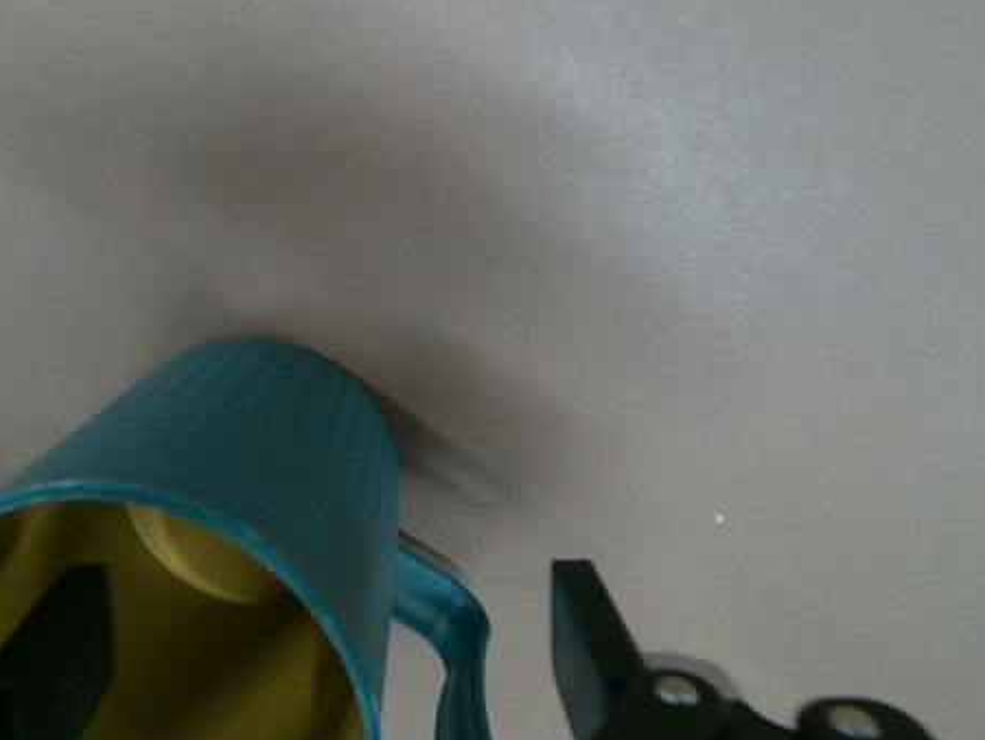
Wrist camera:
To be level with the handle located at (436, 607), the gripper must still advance 2 inches.
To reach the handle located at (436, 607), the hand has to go right.
